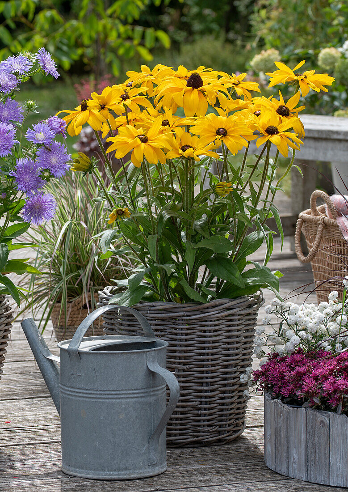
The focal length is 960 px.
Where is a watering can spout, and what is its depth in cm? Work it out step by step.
Pixel: (44, 359)
Opposite edges: (28, 318), (59, 414)
Apparent size = sqrt((59 - 28)^2 + (414 - 318)^2) = 101 px
True size: about 19.0 cm
Depth = focal length * true size / apparent size = 960 * 19.0 / 101 = 180.6 cm
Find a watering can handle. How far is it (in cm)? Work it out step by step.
Pixel: (169, 407)
Opposite edges: (152, 350), (156, 462)
Apparent size = sqrt((156 - 152)^2 + (462 - 350)^2) = 112 px
True size: about 19.3 cm
Depth = focal length * true size / apparent size = 960 * 19.3 / 112 = 165.4 cm
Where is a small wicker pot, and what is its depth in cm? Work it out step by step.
Pixel: (200, 362)
Opposite edges: (179, 304), (231, 440)
Apparent size = sqrt((231 - 179)^2 + (440 - 304)^2) = 146 px
True size: about 27.2 cm
Depth = focal length * true size / apparent size = 960 * 27.2 / 146 = 178.8 cm
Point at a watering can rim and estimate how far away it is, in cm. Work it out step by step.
Pixel: (111, 341)
Opposite edges: (57, 345), (167, 343)
Apparent size = sqrt((167 - 57)^2 + (345 - 343)^2) = 110 px
True size: about 19.9 cm
Depth = focal length * true size / apparent size = 960 * 19.9 / 110 = 173.7 cm
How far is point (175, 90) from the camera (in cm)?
169.7
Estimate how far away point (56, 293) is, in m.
2.342
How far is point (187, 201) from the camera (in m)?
1.754
